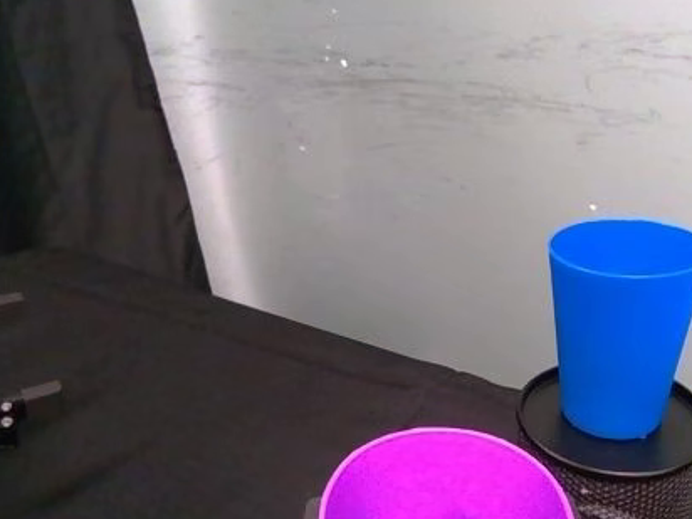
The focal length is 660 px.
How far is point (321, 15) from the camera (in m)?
0.790
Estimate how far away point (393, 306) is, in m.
0.925
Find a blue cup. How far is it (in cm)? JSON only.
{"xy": [625, 277], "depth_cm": 24.0}
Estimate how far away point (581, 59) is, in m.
0.644
